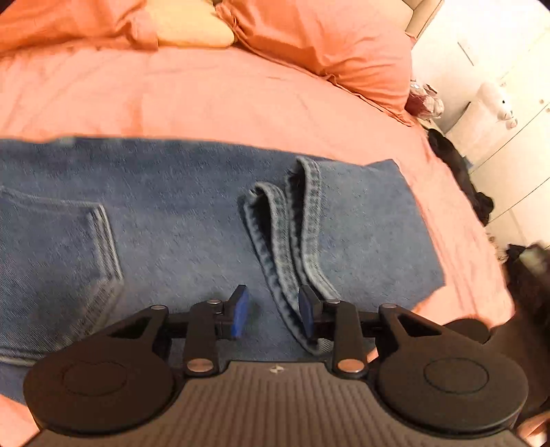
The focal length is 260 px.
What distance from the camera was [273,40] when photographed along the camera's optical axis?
0.456m

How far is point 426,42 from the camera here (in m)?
0.787

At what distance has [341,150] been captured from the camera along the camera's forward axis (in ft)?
1.338

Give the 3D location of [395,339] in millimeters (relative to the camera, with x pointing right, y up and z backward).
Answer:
(38, -35, -66)

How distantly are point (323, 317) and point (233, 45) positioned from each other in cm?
59.8

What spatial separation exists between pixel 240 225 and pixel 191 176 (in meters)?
0.066

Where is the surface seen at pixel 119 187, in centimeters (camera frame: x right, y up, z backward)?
(-13.4, 3.4, -18.6)

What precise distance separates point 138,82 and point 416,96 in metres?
0.866

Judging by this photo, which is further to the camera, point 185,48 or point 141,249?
point 185,48

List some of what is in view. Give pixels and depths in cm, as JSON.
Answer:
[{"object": "cream pillow", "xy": [193, 28], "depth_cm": 36.6}, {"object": "dark cloth", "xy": [457, 172], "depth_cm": 71.3}, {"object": "salmon-pink bedspread", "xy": [206, 96], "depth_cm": 32.6}]

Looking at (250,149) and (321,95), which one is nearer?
(250,149)

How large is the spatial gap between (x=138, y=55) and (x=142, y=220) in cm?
34.8

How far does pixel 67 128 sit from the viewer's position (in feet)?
0.654

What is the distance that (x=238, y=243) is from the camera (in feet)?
0.711

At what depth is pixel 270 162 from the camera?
0.265m

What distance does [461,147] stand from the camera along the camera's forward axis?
112.9 cm

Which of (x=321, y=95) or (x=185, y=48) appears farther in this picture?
(x=321, y=95)

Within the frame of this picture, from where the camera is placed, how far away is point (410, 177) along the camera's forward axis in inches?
19.29
